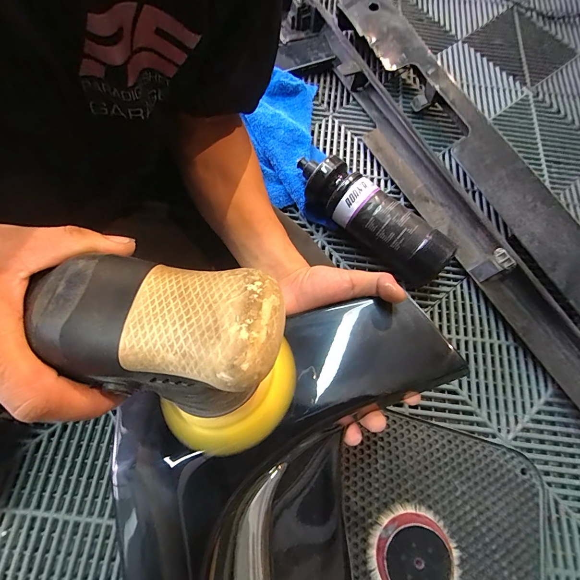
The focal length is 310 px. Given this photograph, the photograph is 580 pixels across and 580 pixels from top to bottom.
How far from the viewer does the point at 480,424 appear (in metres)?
0.435

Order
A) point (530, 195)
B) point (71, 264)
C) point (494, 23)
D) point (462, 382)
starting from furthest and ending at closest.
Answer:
point (494, 23)
point (530, 195)
point (462, 382)
point (71, 264)

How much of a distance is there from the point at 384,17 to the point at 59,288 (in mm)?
759

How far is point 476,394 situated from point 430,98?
53.4 centimetres

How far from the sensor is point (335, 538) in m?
0.250

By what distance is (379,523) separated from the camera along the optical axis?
375mm

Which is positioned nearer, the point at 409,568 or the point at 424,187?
the point at 409,568

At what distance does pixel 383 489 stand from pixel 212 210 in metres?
0.399

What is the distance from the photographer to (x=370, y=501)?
1.279ft

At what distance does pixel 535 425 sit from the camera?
0.439m

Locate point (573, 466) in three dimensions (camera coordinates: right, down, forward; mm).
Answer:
(387, 241, 425)

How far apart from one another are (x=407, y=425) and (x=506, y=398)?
15.7 cm

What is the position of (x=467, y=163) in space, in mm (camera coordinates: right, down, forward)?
(314, -223, 550)

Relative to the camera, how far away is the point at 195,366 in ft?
0.463

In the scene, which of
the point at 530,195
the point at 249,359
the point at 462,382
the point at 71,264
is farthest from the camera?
the point at 530,195

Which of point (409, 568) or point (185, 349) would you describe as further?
point (409, 568)

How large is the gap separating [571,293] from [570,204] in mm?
245

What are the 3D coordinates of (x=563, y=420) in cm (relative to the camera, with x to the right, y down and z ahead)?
(39.0, 18.6, 44.3)

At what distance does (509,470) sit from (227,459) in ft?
1.272

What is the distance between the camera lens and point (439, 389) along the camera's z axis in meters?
0.450

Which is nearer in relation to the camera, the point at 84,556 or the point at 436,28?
the point at 84,556

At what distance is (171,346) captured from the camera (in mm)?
144

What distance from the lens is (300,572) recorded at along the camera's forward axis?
9.66 inches
